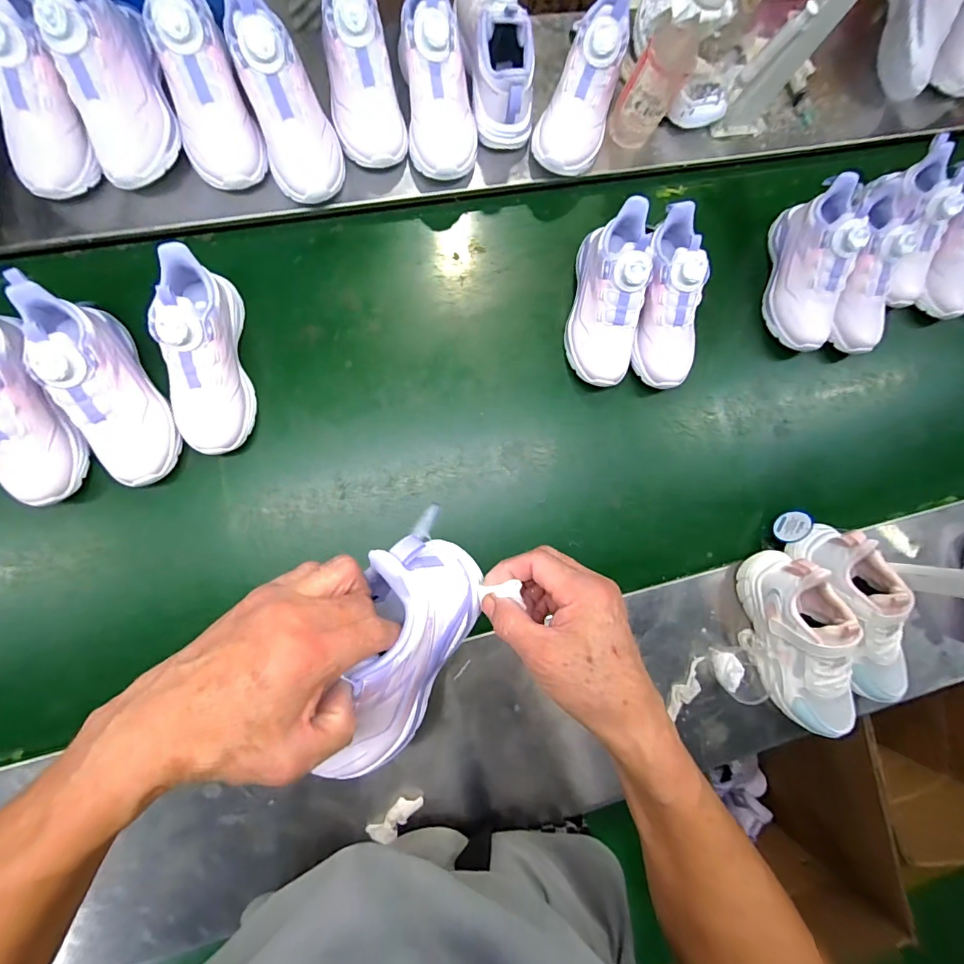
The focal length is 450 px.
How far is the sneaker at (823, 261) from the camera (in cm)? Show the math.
Edges: (851, 172), (780, 344)
True span across the line of sight ≈ 26.4 cm
Span in pixels = √((851 - 780)² + (344 - 172)²) = 186 px
Distance from the camera = focal length × true span / span in pixels = 450 × 26.4 / 186 = 63.9 cm
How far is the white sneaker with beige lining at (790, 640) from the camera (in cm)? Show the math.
Edges: (751, 555), (850, 732)
True span across the line of sight ≈ 25.0 cm
Span in pixels = √((850 - 751)² + (732 - 555)²) = 203 px
Distance from the camera = focal length × true span / span in pixels = 450 × 25.0 / 203 = 55.4 cm
